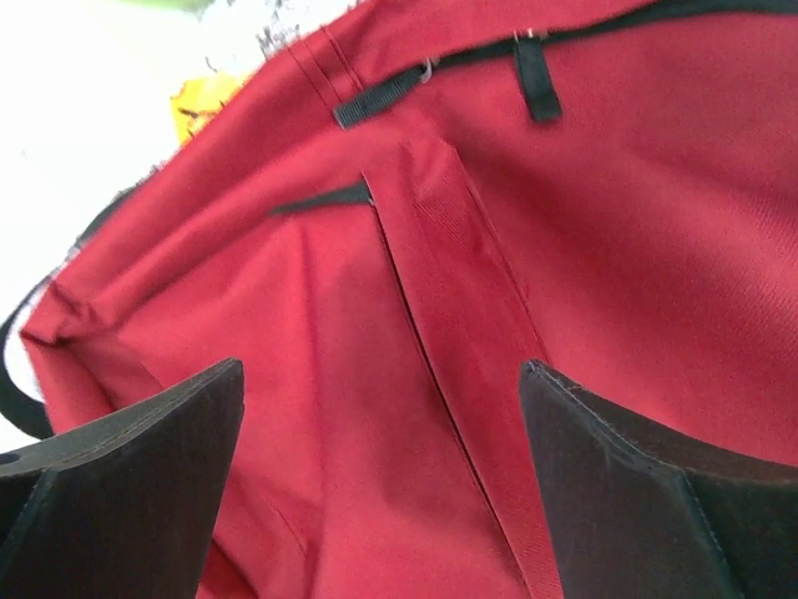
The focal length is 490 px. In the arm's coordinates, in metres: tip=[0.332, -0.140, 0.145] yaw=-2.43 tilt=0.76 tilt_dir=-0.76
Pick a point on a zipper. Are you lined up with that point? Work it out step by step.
Zipper: pixel (525, 46)
Spot straight below the gripper: (397, 340)
Gap right in the image ≈ 0.050 m
Gap up in the image ≈ 0.114 m
Image right, in the arm's axes = (cos(yaw), sin(yaw)) = (cos(-2.43), sin(-2.43)) = (-0.757, -0.653)
Image up, in the arm's axes = (-sin(yaw), cos(yaw)) = (0.653, -0.757)
Move = gap right · image right + gap up · image up = 0.050 · (-0.757, -0.653) + 0.114 · (0.653, -0.757) = (0.037, -0.119) m
Target = tip + move = (0.332, -0.140) + (0.037, -0.119) = (0.369, -0.259) m
Length of the move = √(0.037² + (-0.119)²) = 0.125 m
Lined up (within 0.02 m)? 0.125 ≥ 0.02, so no
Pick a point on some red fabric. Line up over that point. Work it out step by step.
Red fabric: pixel (614, 242)
Spot straight below the gripper: (397, 340)
Gap right in the image ≈ 0.085 m
Gap up in the image ≈ 0.037 m
Image right, in the arm's axes = (cos(yaw), sin(yaw)) = (cos(-2.43), sin(-2.43)) = (-0.757, -0.653)
Image up, in the arm's axes = (-sin(yaw), cos(yaw)) = (0.653, -0.757)
Move = gap right · image right + gap up · image up = 0.085 · (-0.757, -0.653) + 0.037 · (0.653, -0.757) = (-0.040, -0.084) m
Target = tip + move = (0.332, -0.140) + (-0.040, -0.084) = (0.292, -0.224) m
Length of the move = √((-0.040)² + (-0.084)²) = 0.093 m
Lined up before the move (within 0.02 m)? 0.093 ≥ 0.02, so no
